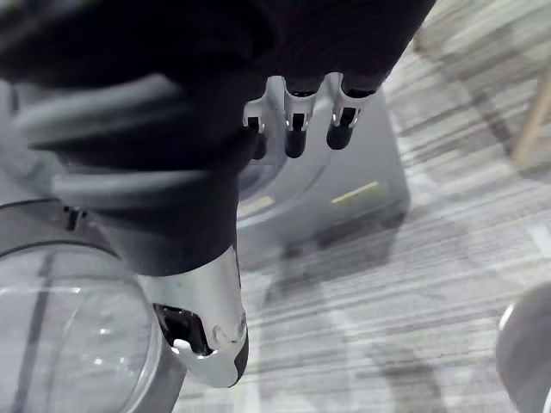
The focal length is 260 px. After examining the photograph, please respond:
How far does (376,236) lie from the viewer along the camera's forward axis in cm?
62.0

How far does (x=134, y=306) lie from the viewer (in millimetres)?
463

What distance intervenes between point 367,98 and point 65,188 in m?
0.124

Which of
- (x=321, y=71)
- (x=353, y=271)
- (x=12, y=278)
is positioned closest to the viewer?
(x=321, y=71)

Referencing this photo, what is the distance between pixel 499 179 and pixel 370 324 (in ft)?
1.310

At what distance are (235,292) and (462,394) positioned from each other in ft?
1.901

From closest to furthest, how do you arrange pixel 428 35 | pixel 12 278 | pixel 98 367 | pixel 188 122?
1. pixel 188 122
2. pixel 12 278
3. pixel 98 367
4. pixel 428 35

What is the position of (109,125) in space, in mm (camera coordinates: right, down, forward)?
(-30, -17, 50)

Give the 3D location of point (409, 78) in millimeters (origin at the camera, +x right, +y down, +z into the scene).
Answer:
(382, -371, 703)

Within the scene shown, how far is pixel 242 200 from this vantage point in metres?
0.499

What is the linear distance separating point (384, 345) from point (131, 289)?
50.9 centimetres

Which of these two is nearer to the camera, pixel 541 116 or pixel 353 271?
pixel 541 116

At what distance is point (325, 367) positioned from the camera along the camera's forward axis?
0.588 m

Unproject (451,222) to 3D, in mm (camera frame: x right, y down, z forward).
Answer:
(386, 13, 548)

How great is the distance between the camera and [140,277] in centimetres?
8.7

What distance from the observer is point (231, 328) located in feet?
0.350

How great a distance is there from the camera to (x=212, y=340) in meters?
0.104

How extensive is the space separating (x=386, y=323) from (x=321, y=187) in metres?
0.327

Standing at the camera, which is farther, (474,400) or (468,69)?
(468,69)

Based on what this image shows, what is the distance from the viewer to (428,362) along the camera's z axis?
19.52 inches

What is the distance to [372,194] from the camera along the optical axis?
0.545 meters

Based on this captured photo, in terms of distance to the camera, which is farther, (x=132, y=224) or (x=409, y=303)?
(x=409, y=303)

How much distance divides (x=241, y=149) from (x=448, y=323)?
1.975 ft
